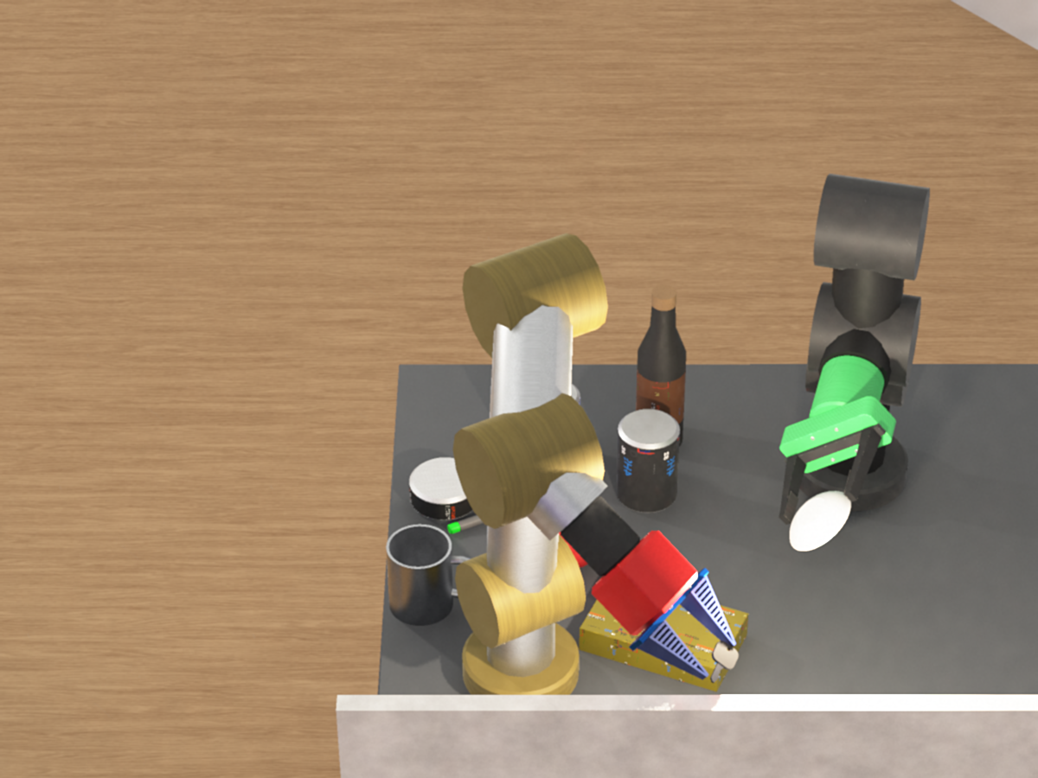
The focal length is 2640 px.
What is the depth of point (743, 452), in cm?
330.0
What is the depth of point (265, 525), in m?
4.55
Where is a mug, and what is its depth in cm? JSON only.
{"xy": [420, 575], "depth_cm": 301.2}
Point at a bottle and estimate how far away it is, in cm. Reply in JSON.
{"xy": [662, 360], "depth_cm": 320.8}
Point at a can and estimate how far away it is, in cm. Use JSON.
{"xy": [647, 461], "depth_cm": 315.5}
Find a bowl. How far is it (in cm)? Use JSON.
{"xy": [819, 519], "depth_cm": 286.9}
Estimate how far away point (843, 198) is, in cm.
296.1
